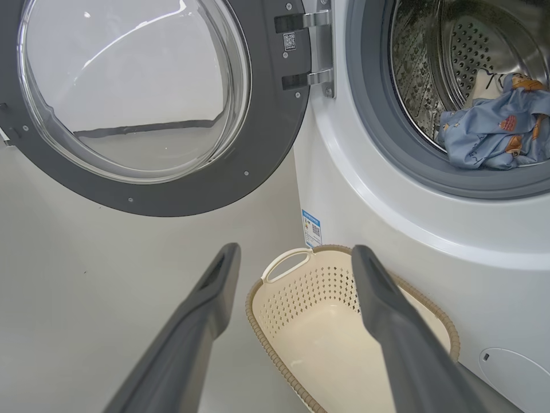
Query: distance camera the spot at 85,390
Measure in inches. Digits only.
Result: 18.0
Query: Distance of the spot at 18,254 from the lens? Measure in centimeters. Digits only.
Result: 67.8
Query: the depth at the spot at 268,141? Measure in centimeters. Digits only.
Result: 40.4
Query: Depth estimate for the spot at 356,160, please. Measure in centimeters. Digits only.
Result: 41.9
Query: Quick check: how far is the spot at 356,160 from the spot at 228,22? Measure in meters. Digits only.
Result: 0.249
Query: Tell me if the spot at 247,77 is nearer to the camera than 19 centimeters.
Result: no
